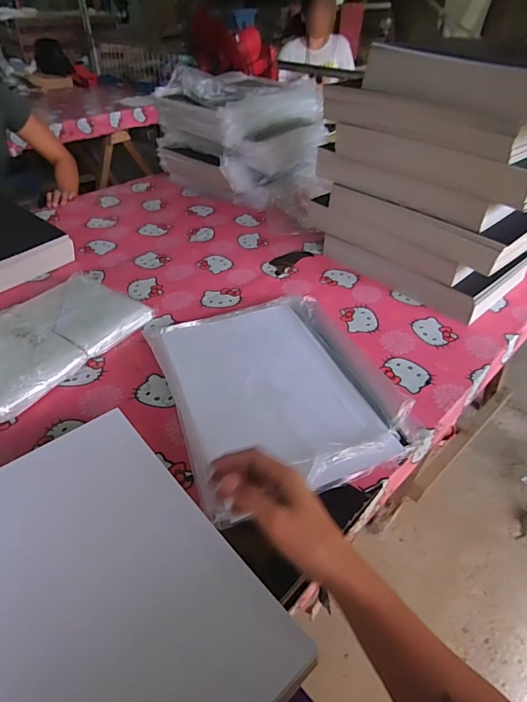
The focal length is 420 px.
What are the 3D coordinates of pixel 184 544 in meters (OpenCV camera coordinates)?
(-0.087, 0.211, 0.458)

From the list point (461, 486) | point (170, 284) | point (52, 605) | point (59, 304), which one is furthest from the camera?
point (461, 486)

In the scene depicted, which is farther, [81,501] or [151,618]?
[81,501]

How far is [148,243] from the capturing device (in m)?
1.096

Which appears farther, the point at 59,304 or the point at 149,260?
the point at 149,260

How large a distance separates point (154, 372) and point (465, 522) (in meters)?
1.237

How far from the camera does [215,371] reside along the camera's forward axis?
689 mm

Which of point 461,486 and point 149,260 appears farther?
point 461,486

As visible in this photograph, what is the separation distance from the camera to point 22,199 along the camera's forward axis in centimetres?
217.8

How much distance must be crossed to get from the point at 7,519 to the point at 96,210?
1.039m

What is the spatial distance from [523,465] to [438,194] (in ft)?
4.429

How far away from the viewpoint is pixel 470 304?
813 millimetres

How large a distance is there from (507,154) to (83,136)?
227.2 centimetres

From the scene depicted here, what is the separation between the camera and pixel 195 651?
41.2cm

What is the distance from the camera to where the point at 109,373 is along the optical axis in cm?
72.5

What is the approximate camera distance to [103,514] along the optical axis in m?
0.463

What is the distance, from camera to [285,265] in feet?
3.286

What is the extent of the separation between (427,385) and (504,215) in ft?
1.043

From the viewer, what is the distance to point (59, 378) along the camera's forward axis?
69.4 cm

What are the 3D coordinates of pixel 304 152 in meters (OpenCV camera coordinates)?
(0.128, -0.616, 1.300)

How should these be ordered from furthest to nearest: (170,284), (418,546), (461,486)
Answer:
1. (461,486)
2. (418,546)
3. (170,284)

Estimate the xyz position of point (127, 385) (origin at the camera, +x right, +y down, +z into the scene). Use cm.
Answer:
(-22.9, 5.8, 70.3)

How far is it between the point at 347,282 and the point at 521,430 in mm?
1362
